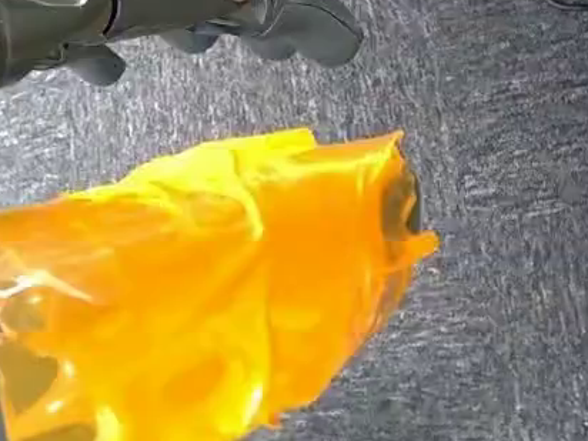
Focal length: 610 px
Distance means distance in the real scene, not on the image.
Question: Length of the straight line joining pixel (463, 69) and pixel (508, 304)?
Answer: 24.3 cm

Question: Quick sanity check: pixel (150, 76) more than 200 cm out from the camera? Answer yes or no.
Answer: No

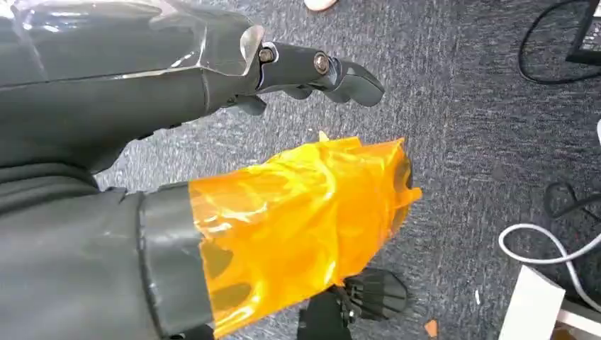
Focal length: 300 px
Question: Length of the straight line joining pixel (431, 74) and pixel (138, 156)?
Answer: 90.0 cm

Question: Quick sanity check: pixel (431, 74) more than 200 cm out from the camera? Answer yes or no.
Answer: No

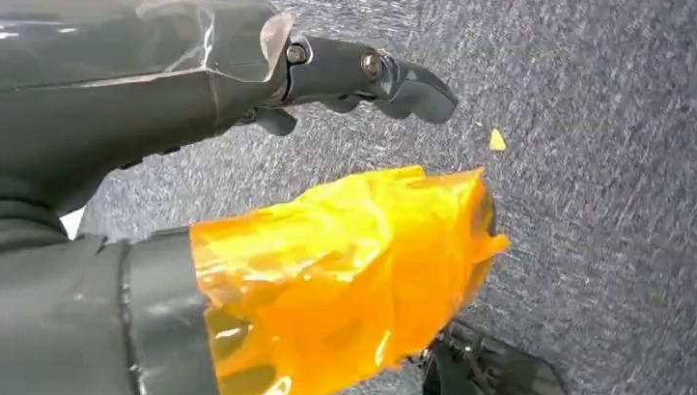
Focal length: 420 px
Question: Length of the straight line joining pixel (627, 246) and pixel (549, 94)?
Answer: 24.0 cm

Question: Quick sanity check: pixel (627, 246) more than 22 cm out from the camera? Answer yes or no.
Answer: Yes

